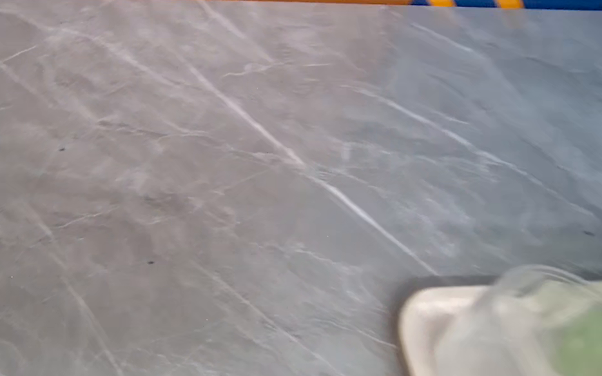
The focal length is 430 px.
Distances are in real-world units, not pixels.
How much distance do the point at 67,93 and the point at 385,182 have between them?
296mm

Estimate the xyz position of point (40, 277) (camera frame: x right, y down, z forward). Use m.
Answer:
(-0.187, 0.062, 0.279)

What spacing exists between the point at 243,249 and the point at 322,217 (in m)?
0.071

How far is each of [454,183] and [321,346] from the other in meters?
0.185

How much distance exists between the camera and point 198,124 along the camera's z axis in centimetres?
38.5

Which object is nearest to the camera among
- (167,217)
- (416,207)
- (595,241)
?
(167,217)

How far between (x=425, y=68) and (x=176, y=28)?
259mm

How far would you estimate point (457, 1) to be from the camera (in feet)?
1.948

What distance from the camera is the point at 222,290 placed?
31.4 cm

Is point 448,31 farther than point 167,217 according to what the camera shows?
Yes

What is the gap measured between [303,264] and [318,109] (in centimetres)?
15.0

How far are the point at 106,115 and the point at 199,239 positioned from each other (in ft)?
0.472

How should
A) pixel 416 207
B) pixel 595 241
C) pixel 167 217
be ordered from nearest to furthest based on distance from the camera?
pixel 167 217
pixel 416 207
pixel 595 241

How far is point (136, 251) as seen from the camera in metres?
0.310

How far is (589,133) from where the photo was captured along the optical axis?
1.607ft

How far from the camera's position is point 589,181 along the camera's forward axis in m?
0.455

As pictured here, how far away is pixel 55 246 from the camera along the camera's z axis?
29.4 cm

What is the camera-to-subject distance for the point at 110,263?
0.299 metres

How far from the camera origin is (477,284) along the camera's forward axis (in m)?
0.373

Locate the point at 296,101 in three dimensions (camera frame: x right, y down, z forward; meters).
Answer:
(-0.008, -0.078, 0.428)

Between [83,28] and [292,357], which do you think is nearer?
[292,357]

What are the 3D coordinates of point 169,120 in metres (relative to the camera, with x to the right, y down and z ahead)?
(-0.121, -0.058, 0.379)

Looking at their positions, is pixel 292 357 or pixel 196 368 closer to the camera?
pixel 196 368
